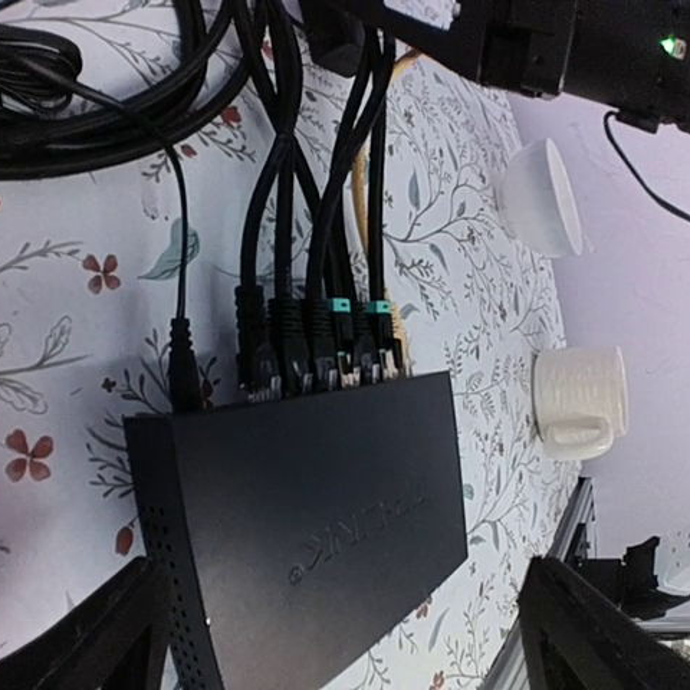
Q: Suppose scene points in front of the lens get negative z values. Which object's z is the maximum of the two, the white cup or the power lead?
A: the power lead
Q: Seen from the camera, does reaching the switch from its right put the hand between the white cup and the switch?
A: yes
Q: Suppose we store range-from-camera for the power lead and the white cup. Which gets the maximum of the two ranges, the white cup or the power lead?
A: the white cup
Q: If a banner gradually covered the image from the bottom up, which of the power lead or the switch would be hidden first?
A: the switch
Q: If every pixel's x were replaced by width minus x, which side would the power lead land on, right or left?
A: right
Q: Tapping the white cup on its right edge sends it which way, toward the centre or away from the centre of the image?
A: toward the centre
